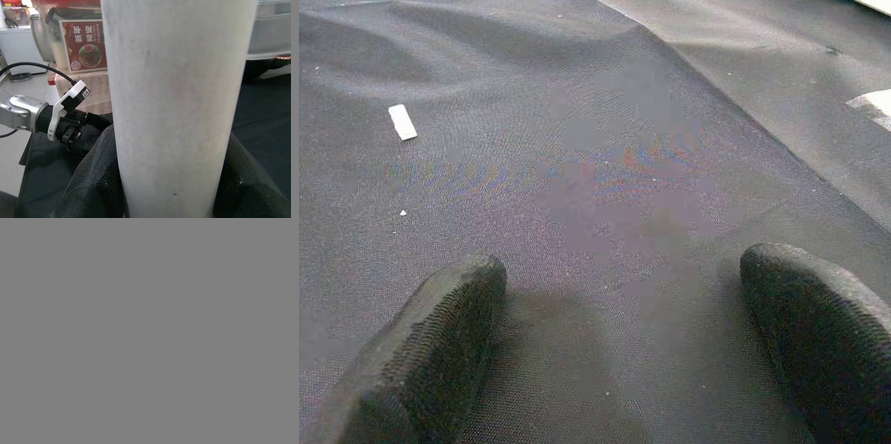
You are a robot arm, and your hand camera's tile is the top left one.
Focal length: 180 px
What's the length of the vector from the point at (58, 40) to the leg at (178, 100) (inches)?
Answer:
26.2 in
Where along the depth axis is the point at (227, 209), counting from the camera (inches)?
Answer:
2.4 in
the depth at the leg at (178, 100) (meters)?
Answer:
0.049 m
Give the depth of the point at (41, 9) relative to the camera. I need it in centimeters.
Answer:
55.6 cm
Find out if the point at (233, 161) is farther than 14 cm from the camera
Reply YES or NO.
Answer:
NO
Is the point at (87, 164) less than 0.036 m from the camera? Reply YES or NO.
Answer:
NO
